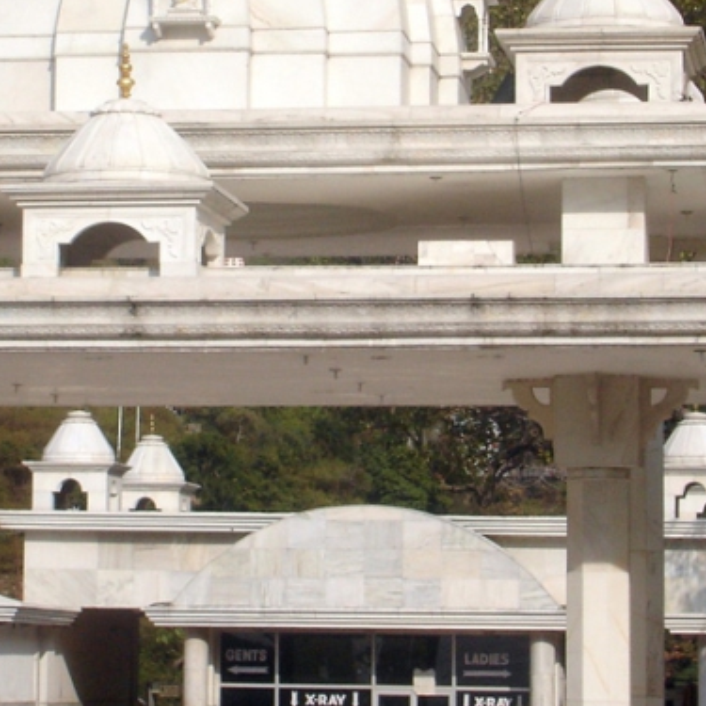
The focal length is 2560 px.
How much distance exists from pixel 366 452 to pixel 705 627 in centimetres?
3595

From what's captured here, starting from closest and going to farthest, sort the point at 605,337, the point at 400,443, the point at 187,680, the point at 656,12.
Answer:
the point at 605,337
the point at 656,12
the point at 187,680
the point at 400,443

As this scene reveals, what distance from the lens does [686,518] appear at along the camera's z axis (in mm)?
42584

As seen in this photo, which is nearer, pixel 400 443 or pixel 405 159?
pixel 405 159

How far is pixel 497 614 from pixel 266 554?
3.54m

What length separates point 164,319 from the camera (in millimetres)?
20313

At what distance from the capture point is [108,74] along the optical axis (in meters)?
25.2

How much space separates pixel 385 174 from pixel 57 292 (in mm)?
4326

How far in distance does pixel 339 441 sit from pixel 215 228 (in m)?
57.2

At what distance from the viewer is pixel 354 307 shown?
20258 mm

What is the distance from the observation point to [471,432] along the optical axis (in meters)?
65.2

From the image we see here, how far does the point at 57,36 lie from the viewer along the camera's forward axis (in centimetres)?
2546

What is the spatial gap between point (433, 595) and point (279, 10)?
1384cm

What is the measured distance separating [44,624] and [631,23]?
66.7 feet

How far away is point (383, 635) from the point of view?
125 ft

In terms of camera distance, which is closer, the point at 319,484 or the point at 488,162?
the point at 488,162

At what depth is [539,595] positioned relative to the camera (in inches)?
1452

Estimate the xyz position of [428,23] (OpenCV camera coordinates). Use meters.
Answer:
(0.78, -3.43, 26.55)

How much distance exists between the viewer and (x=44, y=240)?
21145 mm

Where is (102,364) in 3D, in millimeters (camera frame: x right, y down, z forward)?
(-2125, 98, 21654)

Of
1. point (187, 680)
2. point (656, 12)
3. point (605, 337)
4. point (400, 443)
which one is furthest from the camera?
point (400, 443)

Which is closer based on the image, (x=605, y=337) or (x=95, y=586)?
(x=605, y=337)

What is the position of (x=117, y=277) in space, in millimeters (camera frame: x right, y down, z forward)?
(-1896, -606, 20541)
